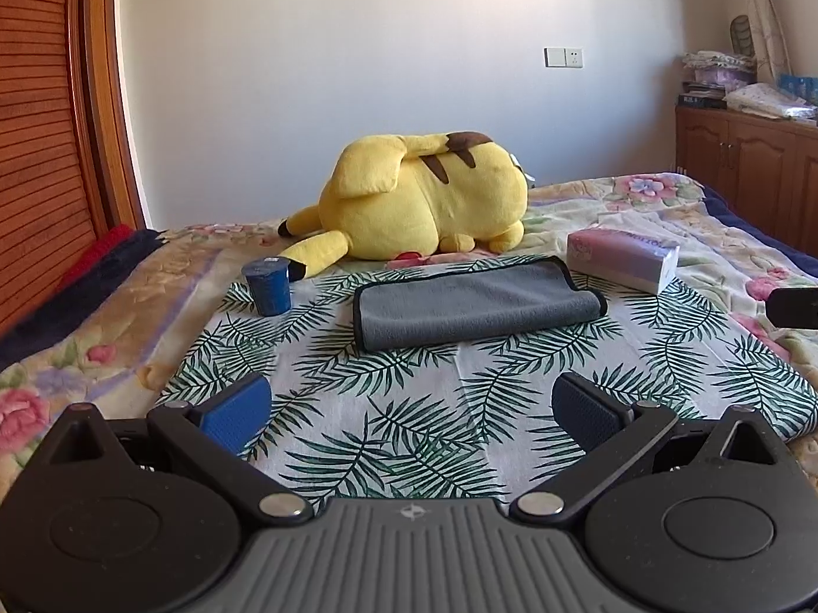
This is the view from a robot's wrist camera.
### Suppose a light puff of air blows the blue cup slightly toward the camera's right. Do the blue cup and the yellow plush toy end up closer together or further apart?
closer together

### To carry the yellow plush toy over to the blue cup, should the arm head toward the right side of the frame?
no

